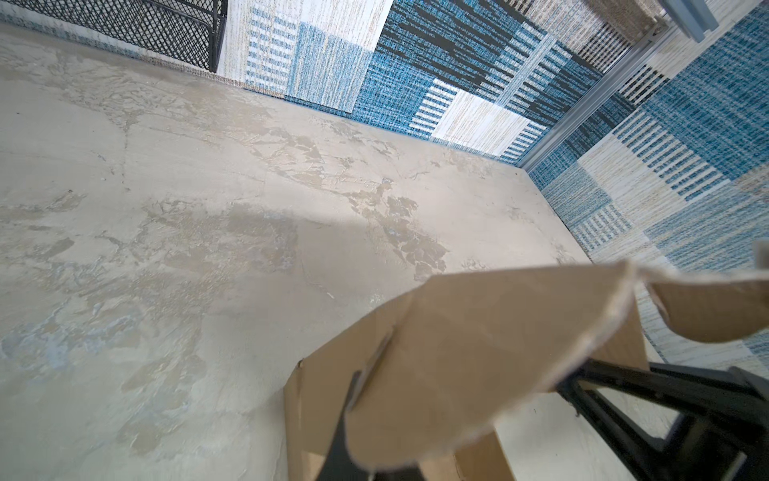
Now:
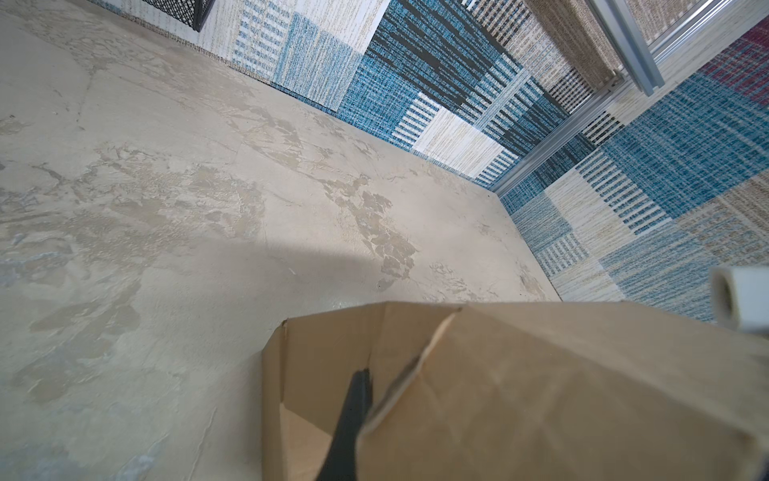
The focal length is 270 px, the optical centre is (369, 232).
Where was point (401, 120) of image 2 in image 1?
[418, 110]
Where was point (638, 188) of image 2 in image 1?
[688, 149]
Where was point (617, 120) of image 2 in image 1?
[660, 74]
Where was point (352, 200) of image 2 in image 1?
[378, 208]
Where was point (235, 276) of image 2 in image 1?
[281, 310]
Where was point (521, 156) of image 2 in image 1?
[549, 126]
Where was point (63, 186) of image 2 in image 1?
[123, 250]
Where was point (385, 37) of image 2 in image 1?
[394, 29]
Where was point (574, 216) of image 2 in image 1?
[614, 186]
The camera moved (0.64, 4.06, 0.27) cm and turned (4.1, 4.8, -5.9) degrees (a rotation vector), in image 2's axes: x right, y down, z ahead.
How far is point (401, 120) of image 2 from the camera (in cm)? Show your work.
Match in image 1: (418, 110)
Lens distortion: small, but non-square pixels can throw off triangulation
Estimated depth: about 60.4 cm
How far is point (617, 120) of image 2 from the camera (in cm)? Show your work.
Match in image 1: (660, 74)
Lens distortion: small, but non-square pixels can throw off triangulation
Estimated depth: about 63.6 cm
